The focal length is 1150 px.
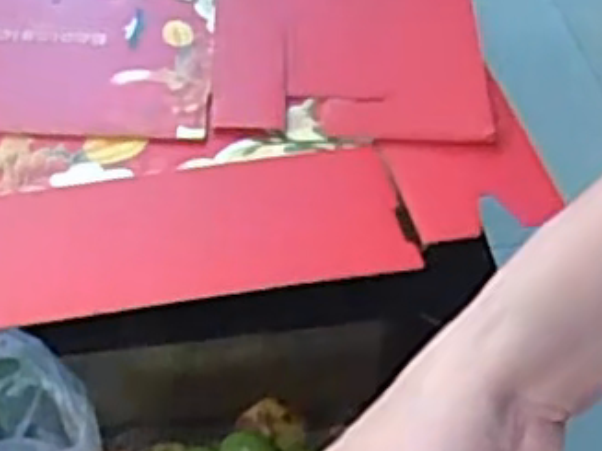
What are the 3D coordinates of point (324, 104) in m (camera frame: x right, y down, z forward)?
(0.012, -0.063, 0.602)

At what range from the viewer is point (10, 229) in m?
0.526

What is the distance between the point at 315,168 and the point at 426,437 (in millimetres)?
219

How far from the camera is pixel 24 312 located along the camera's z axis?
0.496 m

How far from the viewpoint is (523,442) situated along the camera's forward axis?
40.0 cm

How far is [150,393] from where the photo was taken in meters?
0.689

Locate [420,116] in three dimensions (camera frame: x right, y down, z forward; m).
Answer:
(0.061, -0.056, 0.608)

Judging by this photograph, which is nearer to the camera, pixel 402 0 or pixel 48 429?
pixel 48 429

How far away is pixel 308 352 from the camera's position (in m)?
0.702

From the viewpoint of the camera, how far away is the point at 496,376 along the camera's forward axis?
15.07 inches

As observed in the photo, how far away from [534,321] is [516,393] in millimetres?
25

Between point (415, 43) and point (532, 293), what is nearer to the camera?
point (532, 293)

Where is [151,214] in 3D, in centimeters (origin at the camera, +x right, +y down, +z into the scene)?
(-7.1, -0.5, 54.3)

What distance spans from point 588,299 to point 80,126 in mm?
281

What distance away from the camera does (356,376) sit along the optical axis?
72.9cm

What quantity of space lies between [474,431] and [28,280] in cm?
22.1

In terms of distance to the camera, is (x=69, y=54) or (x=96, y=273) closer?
(x=96, y=273)

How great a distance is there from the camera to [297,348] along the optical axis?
696mm

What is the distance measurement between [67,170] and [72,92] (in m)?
0.054

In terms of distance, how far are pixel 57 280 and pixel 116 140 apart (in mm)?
92

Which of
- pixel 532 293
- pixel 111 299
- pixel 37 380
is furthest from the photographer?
pixel 37 380

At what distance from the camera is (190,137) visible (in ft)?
1.888

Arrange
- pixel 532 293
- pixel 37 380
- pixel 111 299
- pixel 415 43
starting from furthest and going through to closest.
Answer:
pixel 415 43, pixel 37 380, pixel 111 299, pixel 532 293
